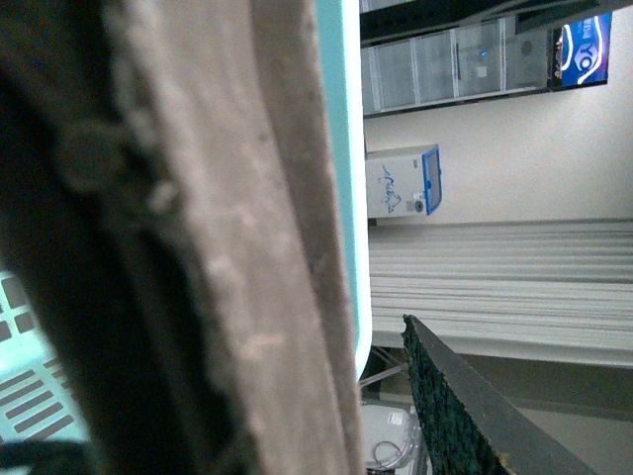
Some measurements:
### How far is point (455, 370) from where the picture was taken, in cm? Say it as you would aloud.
Eight centimetres

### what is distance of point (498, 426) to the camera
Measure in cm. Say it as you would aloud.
Seven centimetres

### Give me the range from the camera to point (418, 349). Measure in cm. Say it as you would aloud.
Nine centimetres

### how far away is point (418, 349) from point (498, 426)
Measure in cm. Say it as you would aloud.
Three centimetres

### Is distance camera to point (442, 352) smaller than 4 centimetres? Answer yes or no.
No

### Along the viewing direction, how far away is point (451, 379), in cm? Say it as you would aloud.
Eight centimetres

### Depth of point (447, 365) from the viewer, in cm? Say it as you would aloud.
Eight centimetres

